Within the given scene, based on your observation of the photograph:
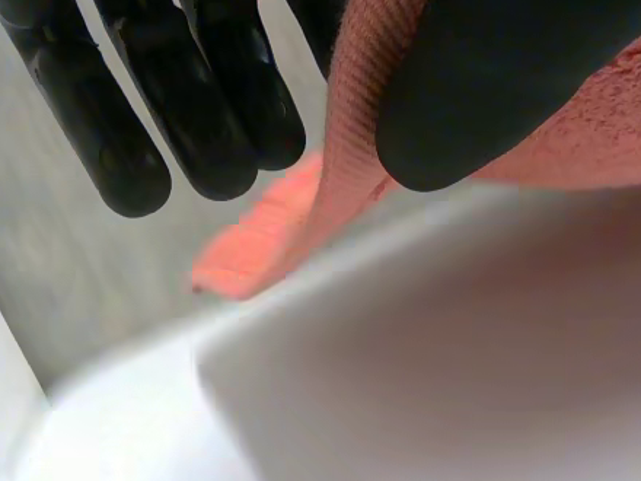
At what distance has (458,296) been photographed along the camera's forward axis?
1.326 ft

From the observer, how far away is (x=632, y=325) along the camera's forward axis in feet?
0.98

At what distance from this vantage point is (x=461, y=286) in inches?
16.43

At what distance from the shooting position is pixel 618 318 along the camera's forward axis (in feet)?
1.01

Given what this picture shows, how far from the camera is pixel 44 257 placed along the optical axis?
541 mm

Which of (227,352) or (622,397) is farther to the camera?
(227,352)

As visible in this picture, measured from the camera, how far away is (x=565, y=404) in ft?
0.87

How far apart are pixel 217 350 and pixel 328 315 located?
99 millimetres

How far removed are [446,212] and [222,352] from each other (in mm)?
275

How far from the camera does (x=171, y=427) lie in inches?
14.95

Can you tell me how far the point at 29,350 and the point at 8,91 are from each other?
25.1cm

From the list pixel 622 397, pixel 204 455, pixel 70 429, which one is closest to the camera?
pixel 622 397

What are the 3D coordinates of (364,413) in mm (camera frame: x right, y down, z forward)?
(23, 93, 317)

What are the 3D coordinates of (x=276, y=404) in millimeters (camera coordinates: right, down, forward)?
(-28, 101, 358)

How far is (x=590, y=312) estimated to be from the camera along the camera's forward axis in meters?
0.32

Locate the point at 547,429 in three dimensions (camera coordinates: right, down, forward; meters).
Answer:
(0.097, 0.081, 0.256)

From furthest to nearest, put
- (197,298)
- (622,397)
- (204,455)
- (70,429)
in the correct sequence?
(197,298) > (70,429) > (204,455) > (622,397)

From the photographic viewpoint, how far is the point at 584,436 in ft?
0.80

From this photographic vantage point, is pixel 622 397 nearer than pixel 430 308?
Yes

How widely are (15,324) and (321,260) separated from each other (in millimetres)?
308

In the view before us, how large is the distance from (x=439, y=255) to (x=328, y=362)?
15.5cm

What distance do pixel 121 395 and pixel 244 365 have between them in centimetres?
11.4

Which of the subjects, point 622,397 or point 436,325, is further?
point 436,325
